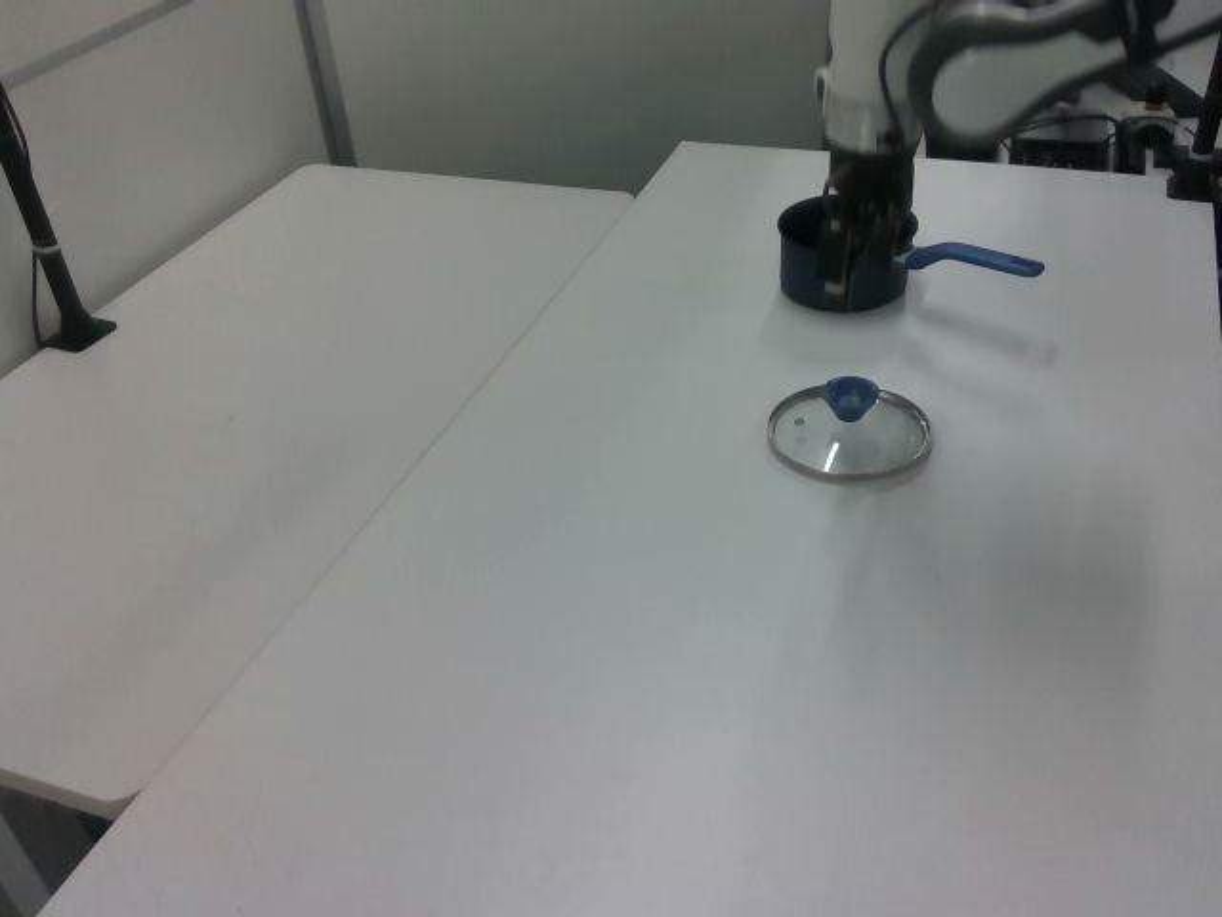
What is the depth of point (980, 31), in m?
0.84
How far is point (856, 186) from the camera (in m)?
1.04
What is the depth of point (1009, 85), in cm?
84.8
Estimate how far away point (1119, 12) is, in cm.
80.8
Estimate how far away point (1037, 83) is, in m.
0.85
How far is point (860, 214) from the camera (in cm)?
106.3
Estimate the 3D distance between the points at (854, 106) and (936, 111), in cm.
12.1
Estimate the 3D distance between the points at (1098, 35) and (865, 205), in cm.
26.9
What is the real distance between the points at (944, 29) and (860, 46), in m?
0.10
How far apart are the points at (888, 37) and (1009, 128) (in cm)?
13.2
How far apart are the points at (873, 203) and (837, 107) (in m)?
0.10
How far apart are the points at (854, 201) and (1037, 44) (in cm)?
24.6
